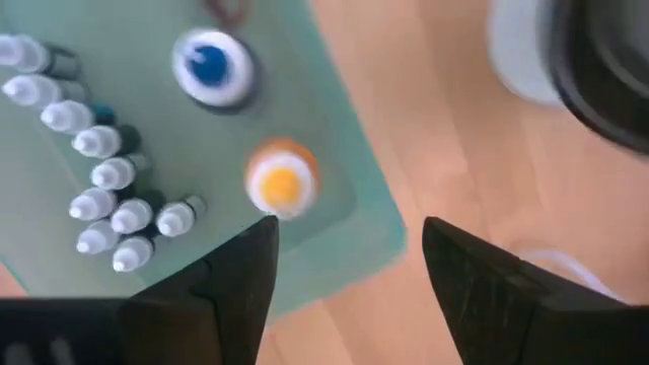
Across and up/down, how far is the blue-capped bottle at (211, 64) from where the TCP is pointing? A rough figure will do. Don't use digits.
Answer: left: five centimetres, up: five centimetres
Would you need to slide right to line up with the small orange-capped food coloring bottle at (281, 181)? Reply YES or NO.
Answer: NO
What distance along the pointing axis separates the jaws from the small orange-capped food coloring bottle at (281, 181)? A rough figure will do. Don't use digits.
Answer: three centimetres
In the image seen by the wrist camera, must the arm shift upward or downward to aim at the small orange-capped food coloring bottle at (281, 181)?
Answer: up
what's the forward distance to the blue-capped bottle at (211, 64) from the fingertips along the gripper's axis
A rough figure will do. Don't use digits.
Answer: three centimetres
